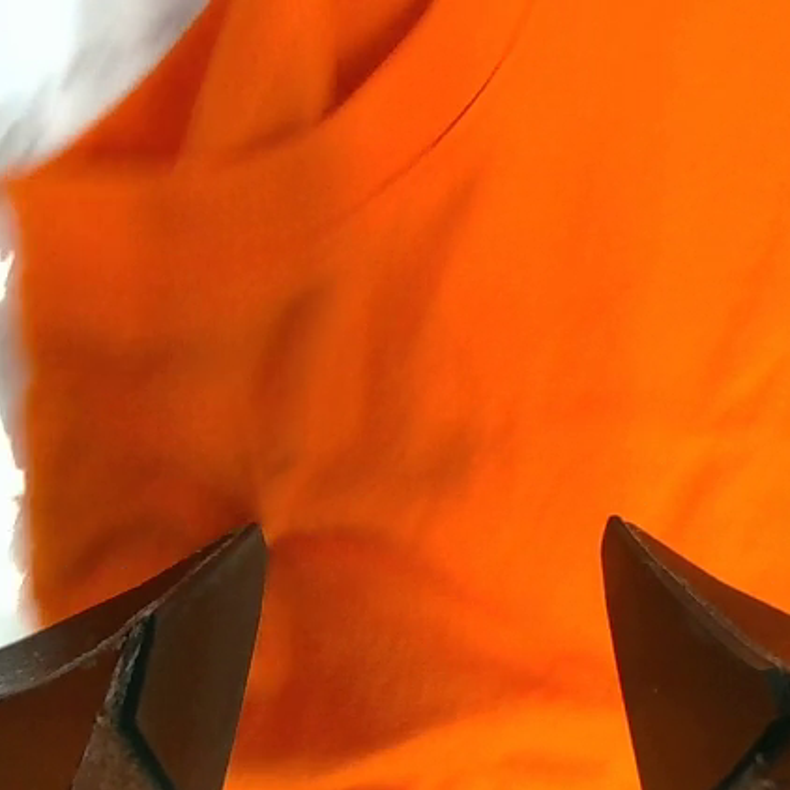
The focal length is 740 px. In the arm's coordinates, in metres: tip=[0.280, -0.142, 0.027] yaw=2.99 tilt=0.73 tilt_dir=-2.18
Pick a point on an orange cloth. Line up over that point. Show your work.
Orange cloth: pixel (577, 337)
Going straight down, the gripper lands at: (403, 519)
Error right in the picture: about 0.041 m
Error up in the picture: about 0.039 m
Picture right, in the arm's axes = (cos(yaw), sin(yaw)) = (cos(2.99), sin(2.99)) = (-0.989, 0.151)
Picture up, in the arm's axes = (-sin(yaw), cos(yaw)) = (-0.151, -0.989)
Move = error right * picture right + error up * picture up = 0.041 * (-0.989, 0.151) + 0.039 * (-0.151, -0.989) = (-0.046, -0.032) m
Target = tip + move = (0.280, -0.142) + (-0.046, -0.032) = (0.234, -0.174) m
Length of the move = sqrt((-0.046)^2 + (-0.032)^2) = 0.056 m
Already lined up (within 0.02 m)? 0.056 >= 0.02, so no
